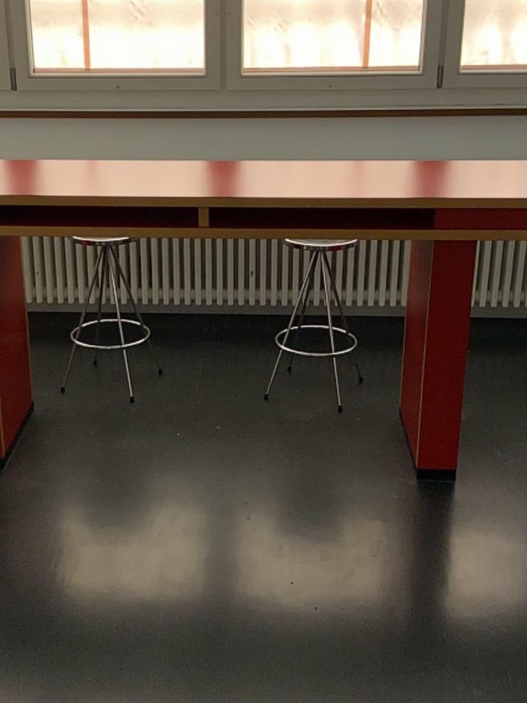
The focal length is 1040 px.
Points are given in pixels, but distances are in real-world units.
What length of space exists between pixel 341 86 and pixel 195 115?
2.03 ft

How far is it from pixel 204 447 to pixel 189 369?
0.65 metres

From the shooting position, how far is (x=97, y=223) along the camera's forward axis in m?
2.93

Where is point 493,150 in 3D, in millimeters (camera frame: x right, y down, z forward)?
(932, -820, 4293)

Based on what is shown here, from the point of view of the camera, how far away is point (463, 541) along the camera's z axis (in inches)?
115

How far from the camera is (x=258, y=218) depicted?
2904mm

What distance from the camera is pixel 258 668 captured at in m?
2.41

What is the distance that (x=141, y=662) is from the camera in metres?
2.40

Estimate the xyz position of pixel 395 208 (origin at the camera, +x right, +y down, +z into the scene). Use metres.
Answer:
(0.36, -0.40, 2.91)

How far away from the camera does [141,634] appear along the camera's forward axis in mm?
2506

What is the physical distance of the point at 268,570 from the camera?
277 centimetres

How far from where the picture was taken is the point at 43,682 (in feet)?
7.64

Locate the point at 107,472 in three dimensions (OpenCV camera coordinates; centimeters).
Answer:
(-49, 38, 325)

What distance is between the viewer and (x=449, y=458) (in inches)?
128

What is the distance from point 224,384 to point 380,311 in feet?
3.23
